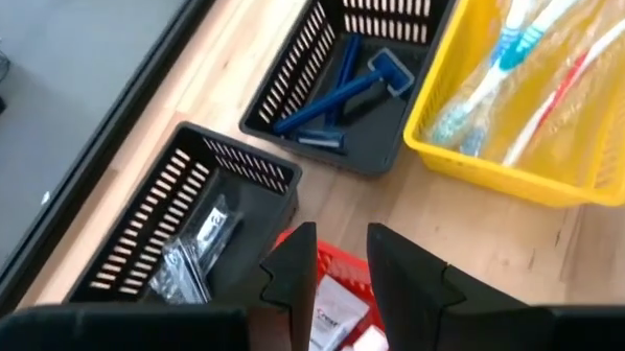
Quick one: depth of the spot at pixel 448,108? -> 21.9cm
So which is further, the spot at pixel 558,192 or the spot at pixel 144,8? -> The spot at pixel 144,8
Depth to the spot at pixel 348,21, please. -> 30.5cm
